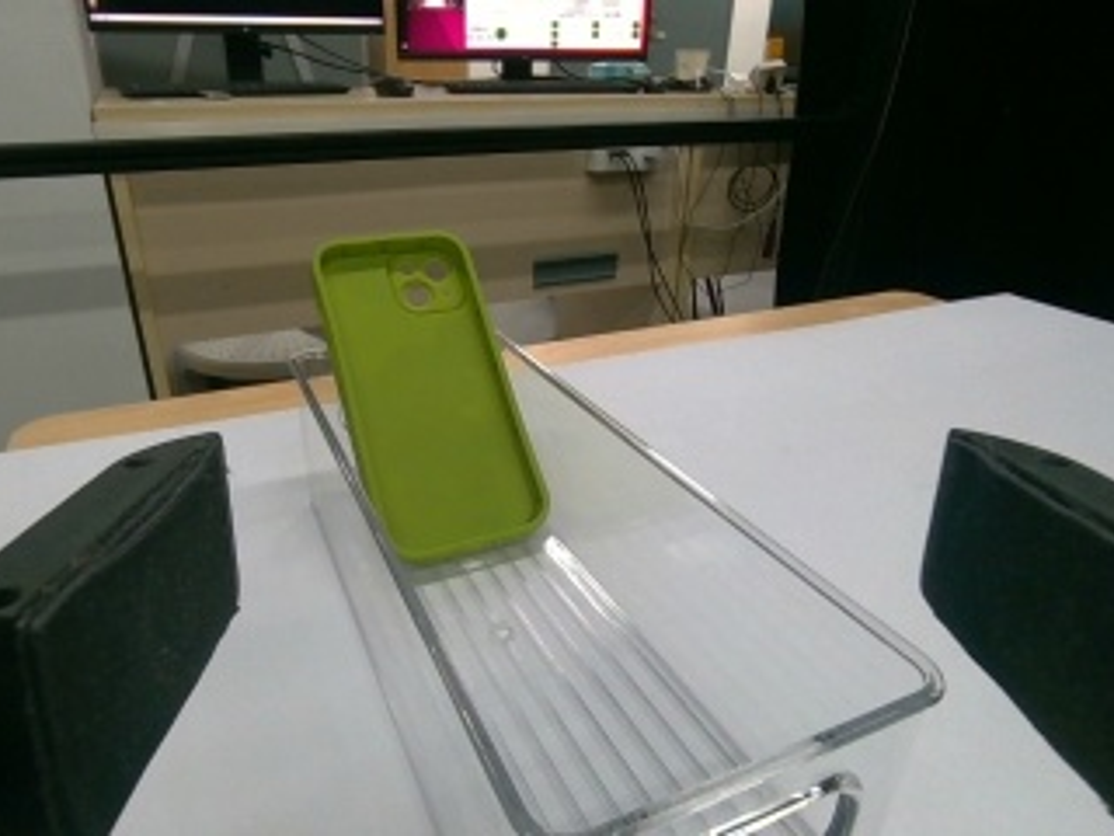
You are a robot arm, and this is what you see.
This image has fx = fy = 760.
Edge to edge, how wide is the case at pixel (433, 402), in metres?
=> Maybe 0.076 metres.
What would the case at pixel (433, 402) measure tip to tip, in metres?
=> Looks like 0.154 metres.
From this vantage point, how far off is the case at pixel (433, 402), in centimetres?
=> The depth is 33.8 centimetres.
